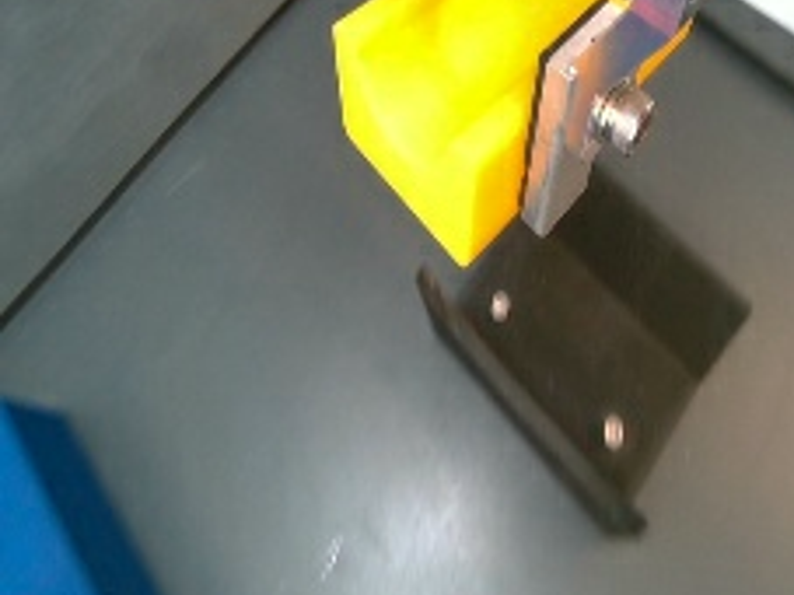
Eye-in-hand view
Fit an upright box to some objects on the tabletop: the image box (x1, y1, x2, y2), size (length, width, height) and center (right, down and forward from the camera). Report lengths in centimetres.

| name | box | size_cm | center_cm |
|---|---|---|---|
| black metal bracket | [416, 168, 749, 536] | [11.8, 10.8, 6.5] | [9.2, -0.1, 26.9] |

